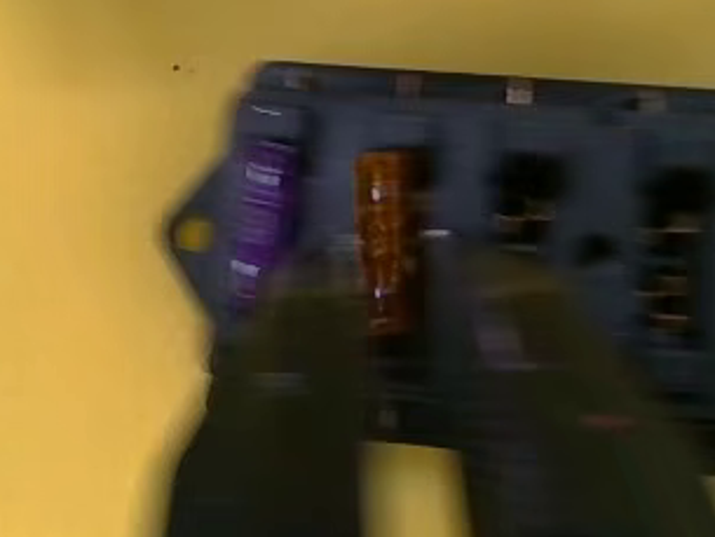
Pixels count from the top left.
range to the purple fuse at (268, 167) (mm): 110
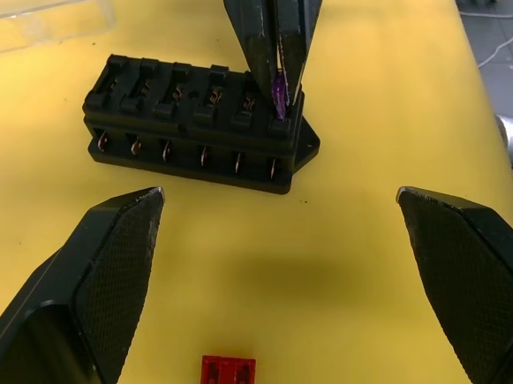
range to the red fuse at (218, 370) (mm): 112
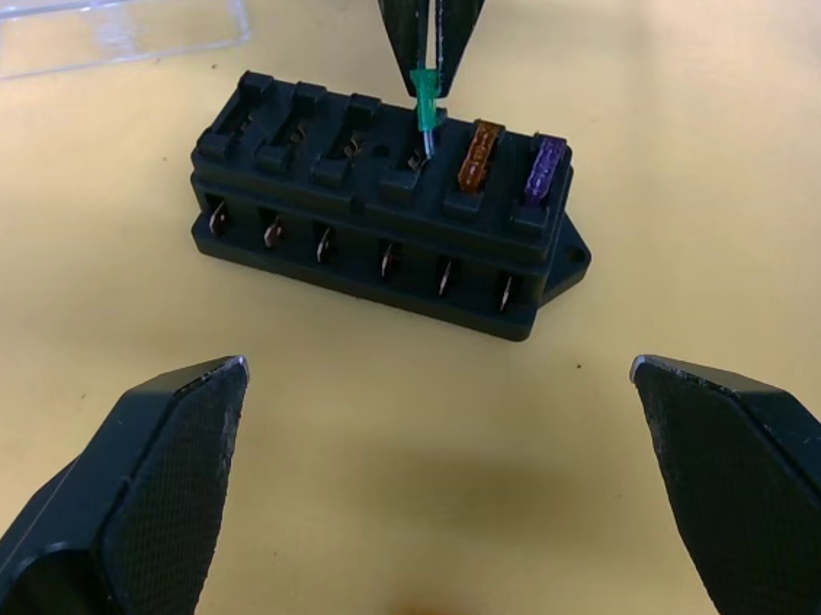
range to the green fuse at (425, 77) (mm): 128
